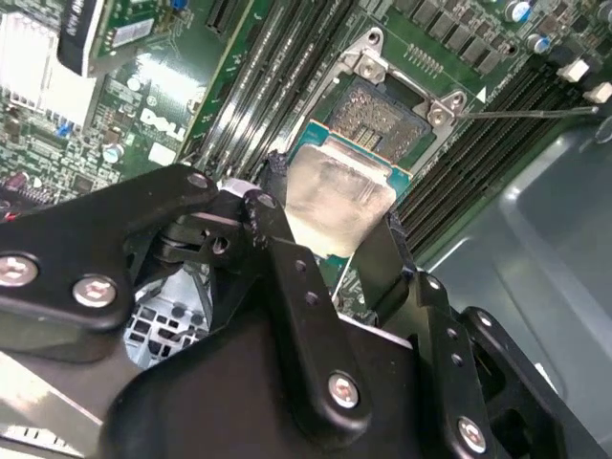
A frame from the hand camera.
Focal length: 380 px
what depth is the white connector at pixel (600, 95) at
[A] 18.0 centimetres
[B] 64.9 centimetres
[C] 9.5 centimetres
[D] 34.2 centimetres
A
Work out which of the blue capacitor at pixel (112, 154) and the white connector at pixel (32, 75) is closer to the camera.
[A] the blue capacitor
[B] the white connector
B
